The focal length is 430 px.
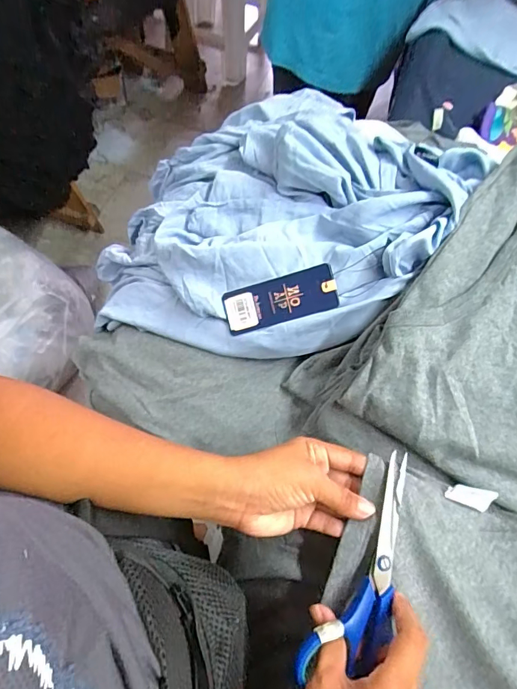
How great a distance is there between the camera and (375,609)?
314mm

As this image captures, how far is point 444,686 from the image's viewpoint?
0.318 meters

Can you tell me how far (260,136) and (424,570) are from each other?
0.475 m

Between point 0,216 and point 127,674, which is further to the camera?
point 0,216

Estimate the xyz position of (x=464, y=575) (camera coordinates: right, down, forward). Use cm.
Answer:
(15.9, 17.7, 33.3)

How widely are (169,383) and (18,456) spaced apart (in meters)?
0.209

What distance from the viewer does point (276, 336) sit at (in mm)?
457

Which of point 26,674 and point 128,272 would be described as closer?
point 26,674

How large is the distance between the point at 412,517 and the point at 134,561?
0.208 m

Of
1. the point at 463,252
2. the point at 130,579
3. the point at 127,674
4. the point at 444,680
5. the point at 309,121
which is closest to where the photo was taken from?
the point at 127,674

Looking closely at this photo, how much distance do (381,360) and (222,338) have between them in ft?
0.619

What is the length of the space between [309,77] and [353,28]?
14.7 centimetres

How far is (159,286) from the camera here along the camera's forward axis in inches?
20.31

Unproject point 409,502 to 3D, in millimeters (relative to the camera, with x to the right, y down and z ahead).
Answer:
(118, 123, 338)

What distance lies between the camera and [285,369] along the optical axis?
47.8 centimetres

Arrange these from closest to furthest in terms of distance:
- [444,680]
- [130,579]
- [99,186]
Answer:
[130,579] → [444,680] → [99,186]

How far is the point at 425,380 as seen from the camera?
14.16 inches

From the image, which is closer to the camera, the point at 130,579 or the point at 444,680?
the point at 130,579

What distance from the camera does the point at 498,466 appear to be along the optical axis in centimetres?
35.2

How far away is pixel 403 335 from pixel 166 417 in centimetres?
26.5

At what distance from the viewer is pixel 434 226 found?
0.396 metres

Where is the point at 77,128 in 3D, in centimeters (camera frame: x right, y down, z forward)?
(-51.8, -62.0, 124.2)

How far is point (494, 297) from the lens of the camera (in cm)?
37.8
